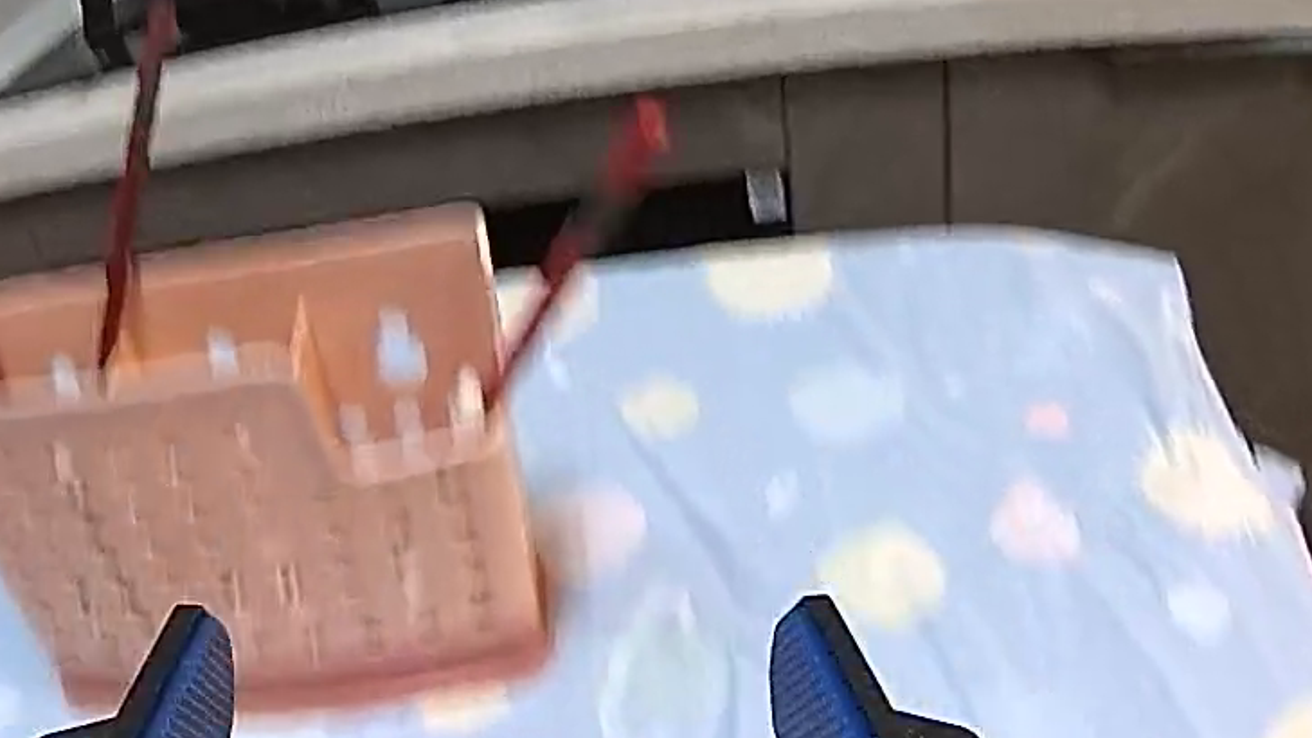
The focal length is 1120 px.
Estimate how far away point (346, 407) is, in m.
0.37
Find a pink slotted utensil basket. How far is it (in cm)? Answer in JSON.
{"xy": [288, 452], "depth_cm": 30.5}
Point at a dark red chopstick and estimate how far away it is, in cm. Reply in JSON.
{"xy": [128, 193], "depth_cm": 32.9}
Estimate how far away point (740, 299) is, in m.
0.52
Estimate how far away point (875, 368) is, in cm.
46.8
